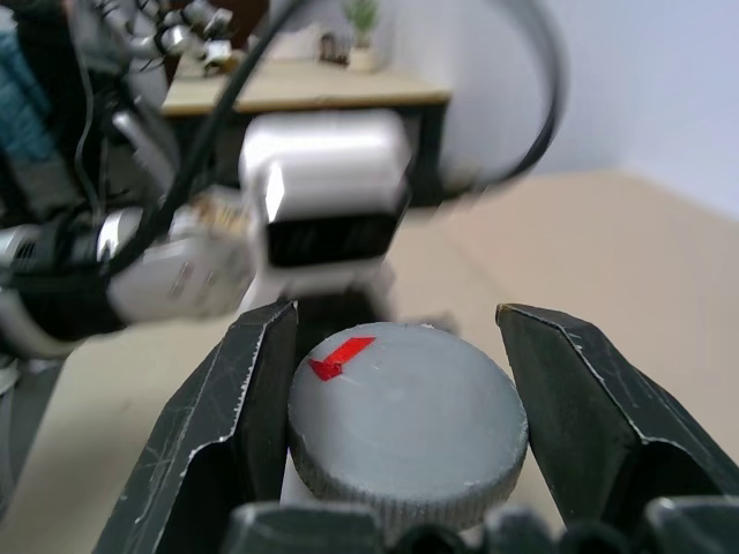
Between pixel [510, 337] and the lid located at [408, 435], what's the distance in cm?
3.8
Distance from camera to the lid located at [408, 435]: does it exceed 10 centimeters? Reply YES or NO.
NO
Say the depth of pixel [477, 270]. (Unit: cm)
49.8
